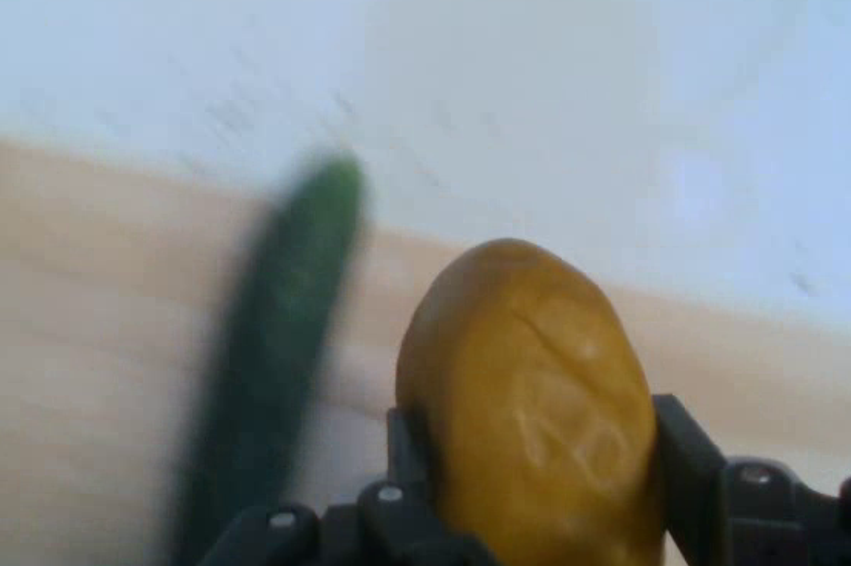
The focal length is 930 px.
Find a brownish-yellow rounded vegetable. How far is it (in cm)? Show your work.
Position in the image: (520, 380)
Edge pixels: (435, 465), (647, 388)
Apparent size = √((647 - 435)² + (465 - 388)²) = 226 px
Physical size ≈ 4.2 cm
Depth = focal length × physical size / apparent size = 930 × 4.2 / 226 = 17.3 cm
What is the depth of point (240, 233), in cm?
34.8
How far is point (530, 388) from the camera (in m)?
0.16
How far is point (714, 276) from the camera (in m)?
0.36
